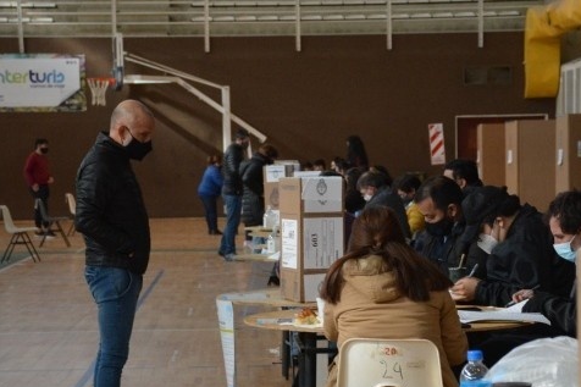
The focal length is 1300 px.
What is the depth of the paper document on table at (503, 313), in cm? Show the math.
Opposite edges: (457, 313), (542, 314)
True size ≈ 32.0 cm
Size in pixels = √((542 - 457)² + (314 - 313)²) = 85 px
Distance = focal length × true size / size in pixels = 1300 × 32.0 / 85 = 489.4 cm
